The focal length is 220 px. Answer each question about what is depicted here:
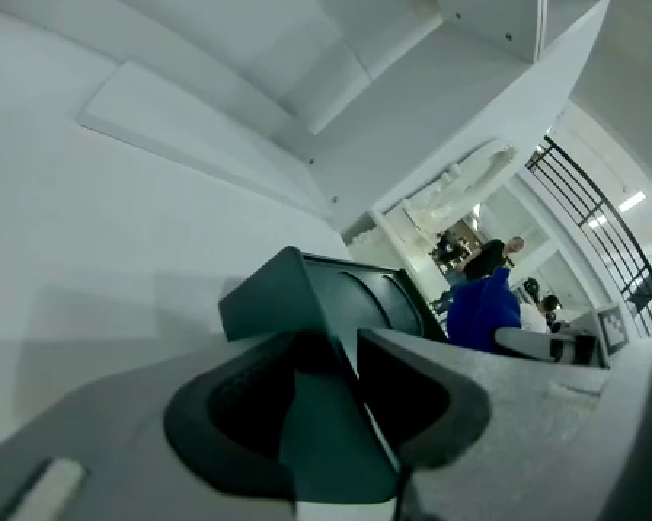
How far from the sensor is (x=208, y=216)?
194 mm

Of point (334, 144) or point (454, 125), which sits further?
point (334, 144)

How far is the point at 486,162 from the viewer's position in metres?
0.994

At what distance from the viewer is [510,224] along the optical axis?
3161 mm

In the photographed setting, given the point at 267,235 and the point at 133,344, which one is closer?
the point at 133,344

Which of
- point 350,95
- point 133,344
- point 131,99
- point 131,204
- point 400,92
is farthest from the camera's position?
point 350,95

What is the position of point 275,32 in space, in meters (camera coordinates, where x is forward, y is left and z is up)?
(0.249, 0.087, 0.385)

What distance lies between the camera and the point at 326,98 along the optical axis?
0.409 meters

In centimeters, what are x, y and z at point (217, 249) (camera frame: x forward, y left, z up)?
(18.3, 9.6, 0.8)

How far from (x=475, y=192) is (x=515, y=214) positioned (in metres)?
2.583

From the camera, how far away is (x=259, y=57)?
0.279 metres

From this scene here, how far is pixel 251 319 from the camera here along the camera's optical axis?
136 millimetres

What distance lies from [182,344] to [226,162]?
0.724 feet

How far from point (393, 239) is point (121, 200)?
89.8 centimetres

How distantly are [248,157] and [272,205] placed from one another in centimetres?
8.7

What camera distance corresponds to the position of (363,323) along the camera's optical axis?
0.541 feet

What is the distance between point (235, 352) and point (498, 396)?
9.0 cm

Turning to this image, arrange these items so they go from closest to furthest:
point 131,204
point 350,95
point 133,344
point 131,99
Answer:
point 133,344
point 131,204
point 131,99
point 350,95

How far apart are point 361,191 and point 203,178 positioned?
288mm

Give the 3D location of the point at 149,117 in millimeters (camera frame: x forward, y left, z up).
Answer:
(170, 199, 152)

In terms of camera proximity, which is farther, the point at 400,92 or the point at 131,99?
the point at 400,92

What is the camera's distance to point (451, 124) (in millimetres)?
310

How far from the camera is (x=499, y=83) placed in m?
0.250
